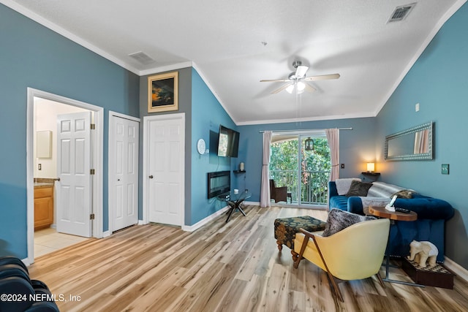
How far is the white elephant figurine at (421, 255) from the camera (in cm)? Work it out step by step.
Edges: (409, 254), (438, 254)
Physical span: about 31.0 cm
Span in pixels = 438 - 409 = 29 px
Focal length: about 200 px
Distance from the camera = focal length * physical span / span in pixels = 200 * 31.0 / 29 = 213.8 cm
